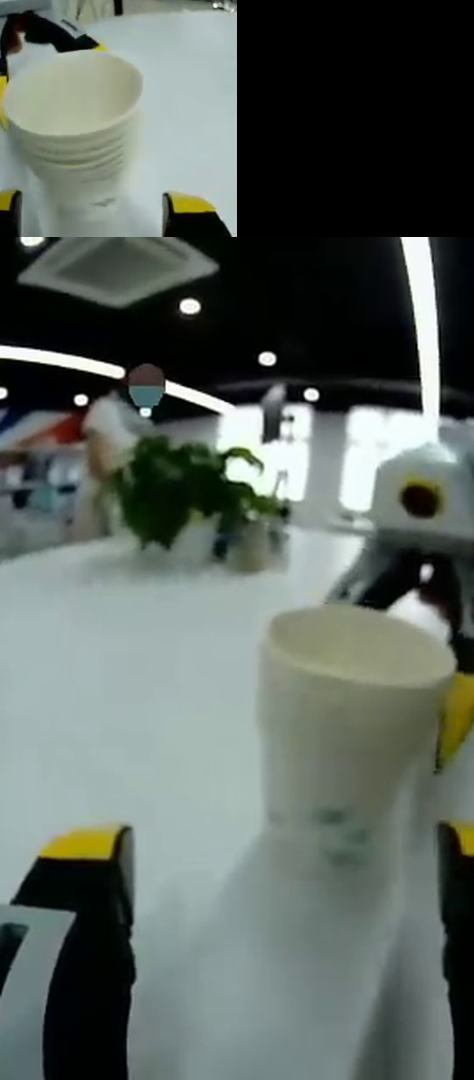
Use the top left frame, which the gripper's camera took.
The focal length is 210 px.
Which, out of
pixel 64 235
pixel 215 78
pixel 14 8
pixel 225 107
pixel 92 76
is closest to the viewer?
pixel 92 76

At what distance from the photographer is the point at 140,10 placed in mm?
3455

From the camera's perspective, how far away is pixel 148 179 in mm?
186

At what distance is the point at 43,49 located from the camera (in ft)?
1.34

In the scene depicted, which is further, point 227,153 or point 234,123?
point 234,123

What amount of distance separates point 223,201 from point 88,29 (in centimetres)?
47.7

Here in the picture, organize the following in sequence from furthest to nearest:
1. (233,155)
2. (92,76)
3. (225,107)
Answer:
1. (225,107)
2. (233,155)
3. (92,76)

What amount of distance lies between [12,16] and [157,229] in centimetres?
24.7

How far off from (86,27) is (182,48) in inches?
10.19

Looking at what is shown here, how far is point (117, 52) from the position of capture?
0.39m

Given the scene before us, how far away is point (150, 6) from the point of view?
3.68 m

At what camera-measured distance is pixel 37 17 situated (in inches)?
7.72

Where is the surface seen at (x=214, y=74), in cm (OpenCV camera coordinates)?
(16.6, -7.2, 33.0)

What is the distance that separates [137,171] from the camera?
0.631 ft

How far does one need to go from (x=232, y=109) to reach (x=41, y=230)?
26.5 cm

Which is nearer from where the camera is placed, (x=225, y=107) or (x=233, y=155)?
(x=233, y=155)

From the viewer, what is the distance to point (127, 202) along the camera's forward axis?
16.8 centimetres

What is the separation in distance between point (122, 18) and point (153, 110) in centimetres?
42.0

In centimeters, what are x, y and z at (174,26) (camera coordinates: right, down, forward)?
(15.8, -24.2, 51.7)

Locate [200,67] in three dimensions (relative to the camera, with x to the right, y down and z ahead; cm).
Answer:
(14.6, -8.6, 34.5)

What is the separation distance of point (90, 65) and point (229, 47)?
0.43m

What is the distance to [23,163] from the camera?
7.61 inches
